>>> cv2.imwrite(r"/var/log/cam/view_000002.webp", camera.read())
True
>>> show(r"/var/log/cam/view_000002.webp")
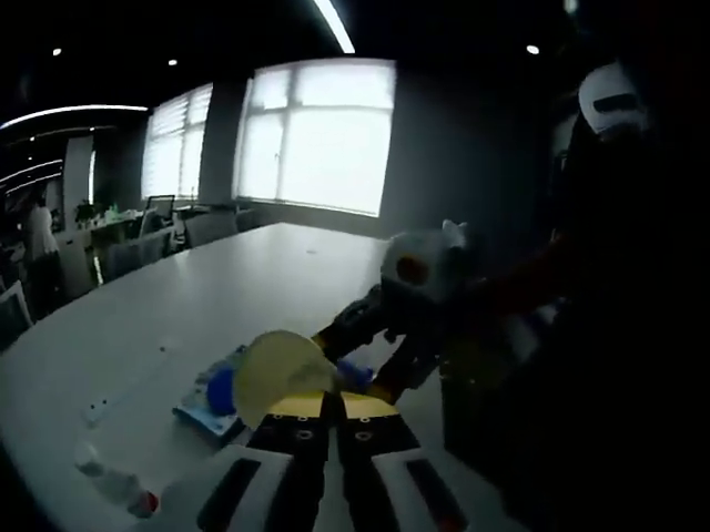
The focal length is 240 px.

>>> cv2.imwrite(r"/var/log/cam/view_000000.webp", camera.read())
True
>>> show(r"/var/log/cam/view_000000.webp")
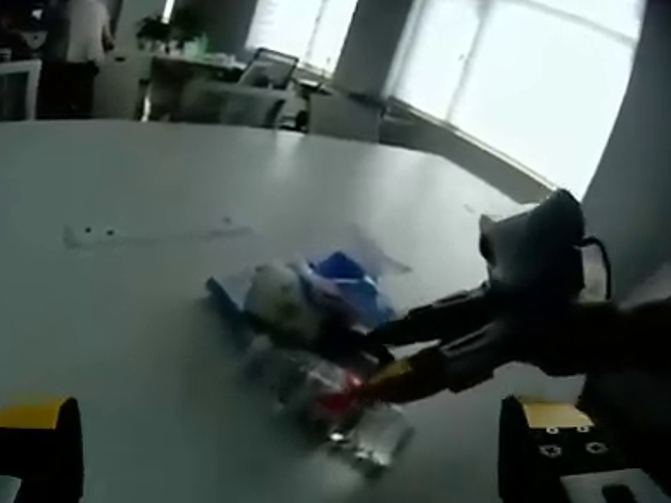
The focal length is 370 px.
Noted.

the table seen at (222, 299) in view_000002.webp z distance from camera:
0.65 m
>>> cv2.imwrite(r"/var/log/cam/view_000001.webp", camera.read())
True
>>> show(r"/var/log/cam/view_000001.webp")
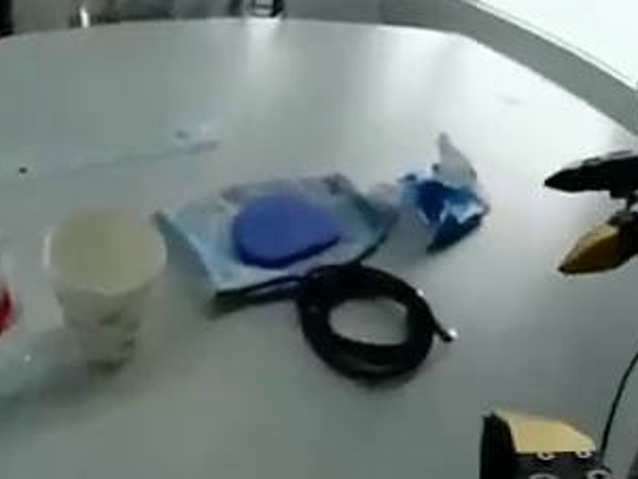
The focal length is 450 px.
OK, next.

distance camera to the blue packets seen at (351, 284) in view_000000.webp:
0.39 m
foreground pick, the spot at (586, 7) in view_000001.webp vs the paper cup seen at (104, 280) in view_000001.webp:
The paper cup seen at (104, 280) in view_000001.webp
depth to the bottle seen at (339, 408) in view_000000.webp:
0.33 m
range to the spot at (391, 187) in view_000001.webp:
0.50 m
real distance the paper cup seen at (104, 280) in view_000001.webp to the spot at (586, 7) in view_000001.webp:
2.28 m
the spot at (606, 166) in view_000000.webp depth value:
1.62 m
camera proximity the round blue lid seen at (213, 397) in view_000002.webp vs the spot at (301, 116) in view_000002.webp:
The round blue lid seen at (213, 397) in view_000002.webp
